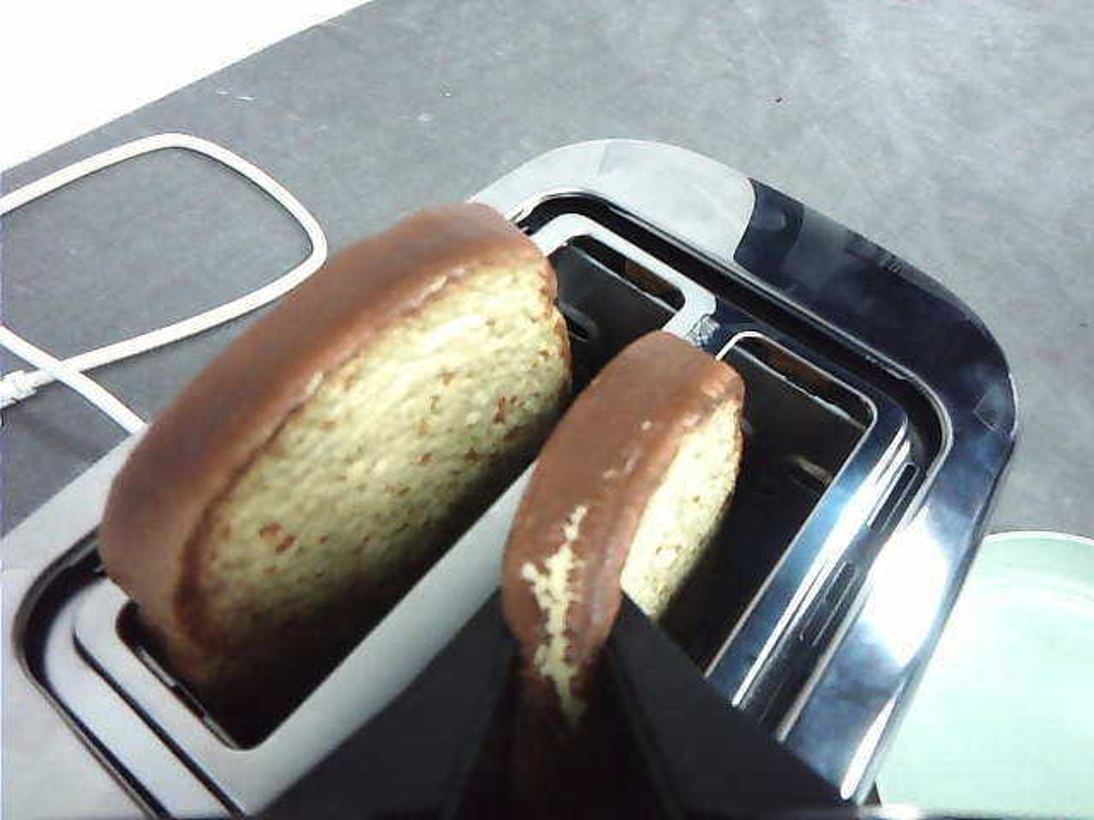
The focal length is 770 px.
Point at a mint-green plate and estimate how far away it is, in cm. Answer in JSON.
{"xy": [997, 730], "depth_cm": 32.6}
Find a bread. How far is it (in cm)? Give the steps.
Location: (286, 499)
Opposite edges: (152, 633), (535, 250)
Size in pixels = sqrt((535 - 152)^2 + (633 - 250)^2) = 542 px
Actual size ≈ 9.9 cm
Depth = focal length * actual size / size in pixels = 770 * 9.9 / 542 = 14.1 cm
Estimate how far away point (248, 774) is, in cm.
13.0
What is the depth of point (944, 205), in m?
0.52
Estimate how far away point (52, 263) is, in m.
0.42
